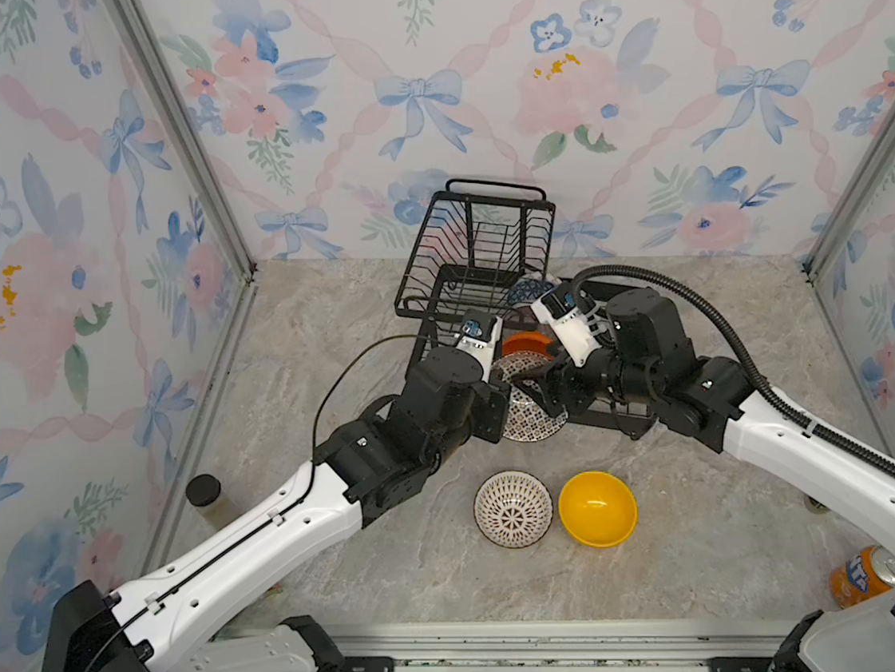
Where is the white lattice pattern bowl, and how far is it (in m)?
(515, 504), 0.897 m
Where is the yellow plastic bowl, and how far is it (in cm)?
(597, 509), 86.7 cm
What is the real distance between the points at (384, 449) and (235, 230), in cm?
82.7
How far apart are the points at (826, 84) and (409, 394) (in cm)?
88.3
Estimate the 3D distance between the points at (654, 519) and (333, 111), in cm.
84.1
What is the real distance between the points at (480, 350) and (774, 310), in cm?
76.0
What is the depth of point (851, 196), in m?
1.113
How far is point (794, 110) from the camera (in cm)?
100.8
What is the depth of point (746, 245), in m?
1.240
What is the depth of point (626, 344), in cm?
60.4
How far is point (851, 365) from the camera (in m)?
1.140
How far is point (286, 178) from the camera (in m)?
1.110
